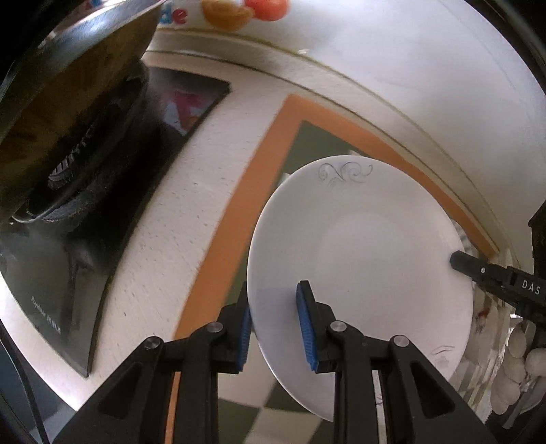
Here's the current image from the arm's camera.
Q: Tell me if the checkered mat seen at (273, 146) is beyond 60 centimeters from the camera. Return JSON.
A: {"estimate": false}
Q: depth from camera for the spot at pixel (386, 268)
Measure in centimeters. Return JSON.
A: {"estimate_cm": 14.3}
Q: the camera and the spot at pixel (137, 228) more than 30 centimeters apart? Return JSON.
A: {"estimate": false}
